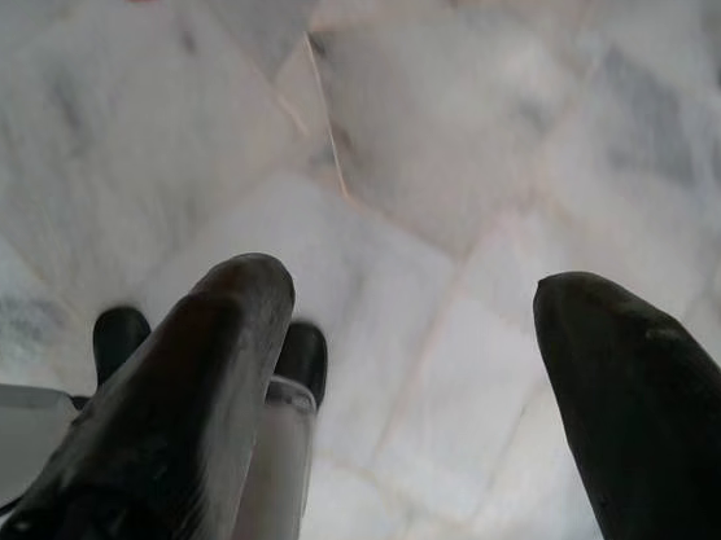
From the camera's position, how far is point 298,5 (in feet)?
2.080

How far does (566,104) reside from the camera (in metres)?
0.646

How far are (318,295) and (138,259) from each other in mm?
224

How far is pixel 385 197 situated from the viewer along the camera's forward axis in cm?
64.4

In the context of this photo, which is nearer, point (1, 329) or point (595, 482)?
point (595, 482)

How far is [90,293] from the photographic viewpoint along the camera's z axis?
64.8cm

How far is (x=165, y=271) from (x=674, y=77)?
68.5cm

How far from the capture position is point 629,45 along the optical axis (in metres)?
0.646

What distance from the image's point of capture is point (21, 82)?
2.090 ft

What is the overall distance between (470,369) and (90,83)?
58.2 cm

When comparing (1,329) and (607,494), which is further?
(1,329)

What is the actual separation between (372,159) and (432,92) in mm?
112

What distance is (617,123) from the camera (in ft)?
2.126

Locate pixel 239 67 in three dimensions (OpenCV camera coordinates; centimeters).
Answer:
(-14.9, -24.8, 63.6)

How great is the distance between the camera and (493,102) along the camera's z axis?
64.3cm

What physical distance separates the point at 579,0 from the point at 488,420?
54.0cm

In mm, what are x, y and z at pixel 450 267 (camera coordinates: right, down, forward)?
(110, -4, 647)

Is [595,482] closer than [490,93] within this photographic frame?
Yes

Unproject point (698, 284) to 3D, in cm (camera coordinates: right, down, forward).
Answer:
(43.1, 1.8, 65.9)

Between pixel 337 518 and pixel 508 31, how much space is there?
2.110 feet

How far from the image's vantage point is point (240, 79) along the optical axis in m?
0.637
